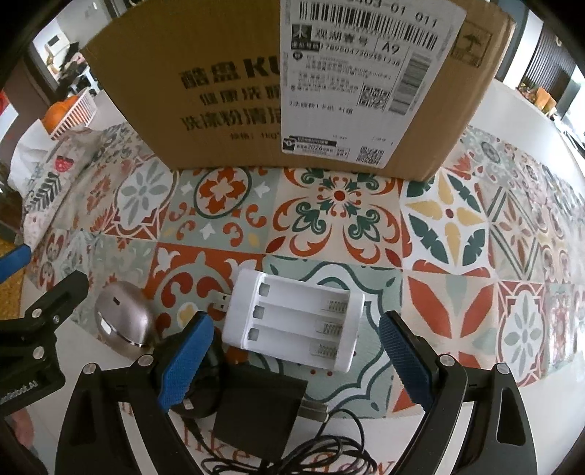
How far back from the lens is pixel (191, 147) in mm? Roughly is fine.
148 mm.
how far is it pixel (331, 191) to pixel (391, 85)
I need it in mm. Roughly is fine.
90 mm.
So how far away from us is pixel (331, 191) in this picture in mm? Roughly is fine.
160 mm.
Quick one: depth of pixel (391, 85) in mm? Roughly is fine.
82 mm.
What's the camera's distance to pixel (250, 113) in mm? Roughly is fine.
114 mm.
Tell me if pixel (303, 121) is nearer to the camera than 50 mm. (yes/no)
No.
